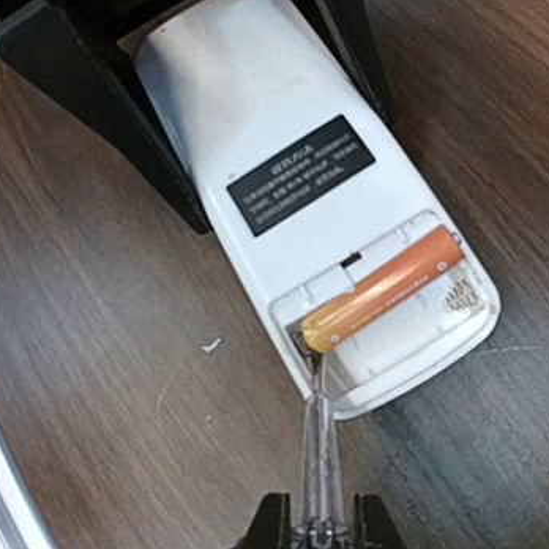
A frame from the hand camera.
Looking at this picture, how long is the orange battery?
Roughly 43 mm.
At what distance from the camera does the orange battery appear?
Roughly 124 mm from the viewpoint.
